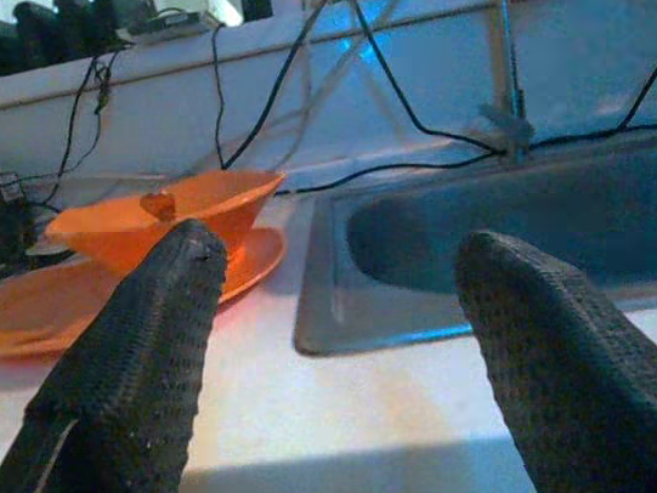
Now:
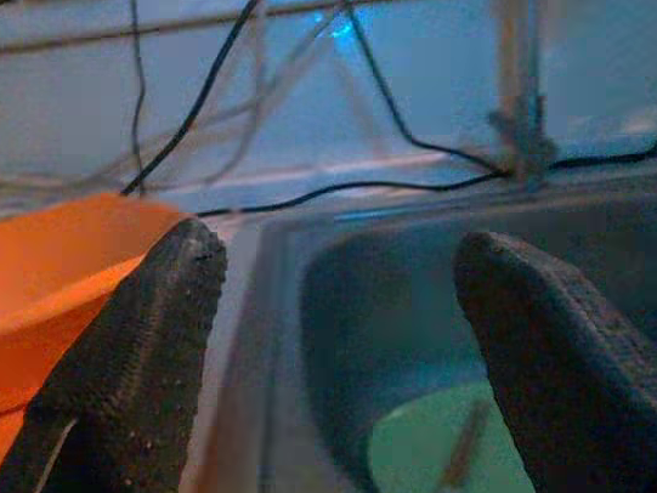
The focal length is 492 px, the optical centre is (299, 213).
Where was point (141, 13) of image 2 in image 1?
[219, 49]
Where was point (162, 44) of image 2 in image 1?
[236, 70]
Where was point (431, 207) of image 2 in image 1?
[444, 177]
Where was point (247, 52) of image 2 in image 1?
[297, 72]
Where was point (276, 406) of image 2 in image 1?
[338, 268]
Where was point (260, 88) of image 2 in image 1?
[308, 98]
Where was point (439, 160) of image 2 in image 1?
[448, 145]
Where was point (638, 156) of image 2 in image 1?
[607, 132]
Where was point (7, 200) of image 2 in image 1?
[125, 192]
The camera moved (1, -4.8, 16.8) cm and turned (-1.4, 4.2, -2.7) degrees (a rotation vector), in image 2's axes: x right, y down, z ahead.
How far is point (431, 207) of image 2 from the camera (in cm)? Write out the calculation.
Match in image 1: (444, 177)
Lens distortion: small
Without the rotation = (444, 177) rotated by (1.4, -4.2, 2.7) degrees = (408, 172)
Parallax in y = 172 - 207 = -35 px
Pixels from centre = 172 - 213 = -41 px
Depth = (focal length * move down - pixels from centre * move ahead) / parallax = (492 * (-4.8) - (-41) * 16.8) / (-35) = (-2361.6 - (-688.8)) / (-35) = -1672.8 / (-35) = 47.8 cm
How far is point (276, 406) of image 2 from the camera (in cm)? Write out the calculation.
Match in image 1: (338, 268)
Lens distortion: small
Without the rotation = (338, 268) rotated by (1.4, -4.2, 2.7) degrees = (299, 257)
Parallax in y = 257 - 406 = -149 px
Pixels from centre = 257 - 213 = 44 px
Depth = (focal length * move down - pixels from centre * move ahead) / parallax = (492 * (-4.8) - 44 * 16.8) / (-149) = (-2361.6 - 739.2) / (-149) = -3100.8 / (-149) = 20.8 cm
